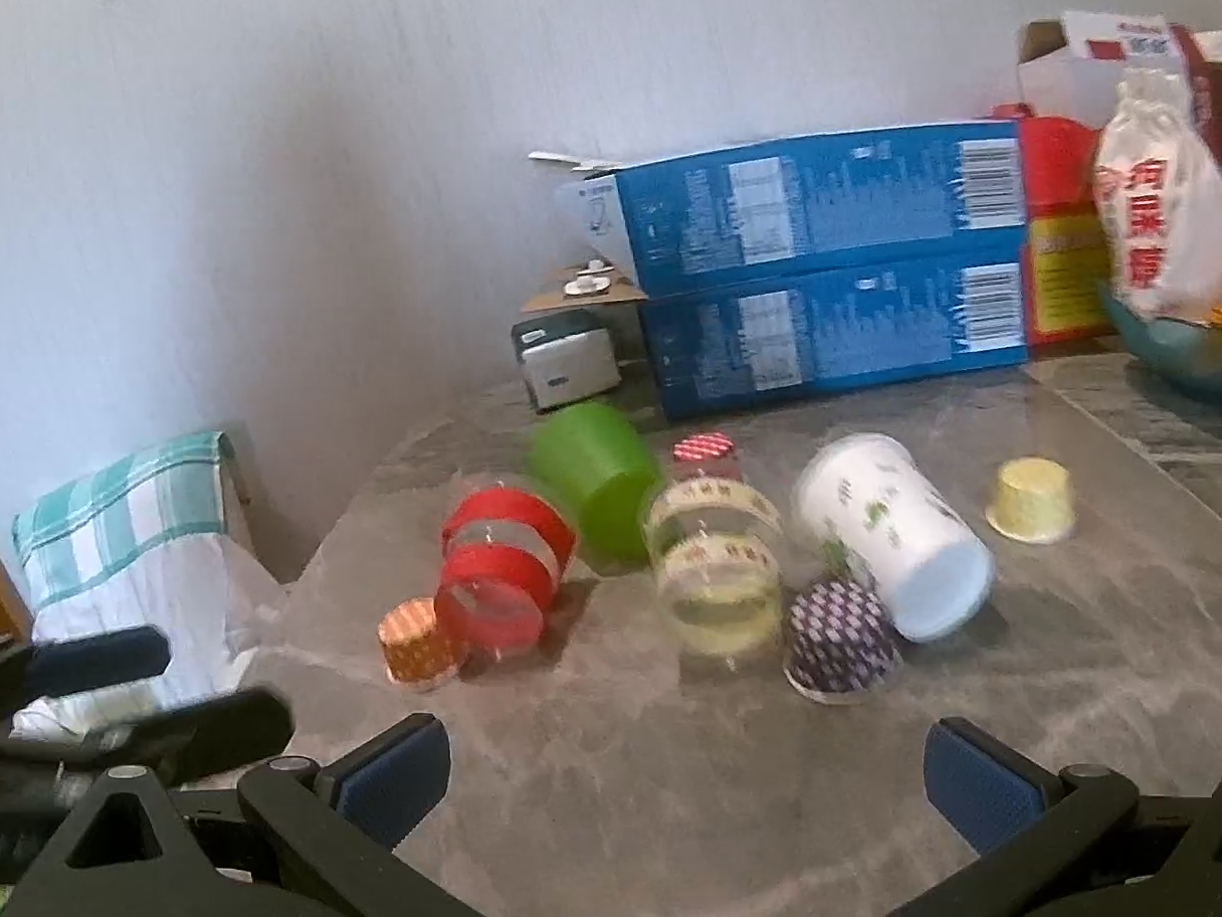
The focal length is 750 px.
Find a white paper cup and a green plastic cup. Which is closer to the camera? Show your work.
White paper cup: at (861, 497), depth ≈ 30.7 cm
Green plastic cup: at (594, 461), depth ≈ 39.9 cm
Compare the depths: 30.7 < 39.9
Closer: white paper cup
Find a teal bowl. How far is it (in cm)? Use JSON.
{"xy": [1202, 361], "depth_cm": 38.3}
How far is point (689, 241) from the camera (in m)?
0.491
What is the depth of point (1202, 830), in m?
0.065
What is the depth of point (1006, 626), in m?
0.300
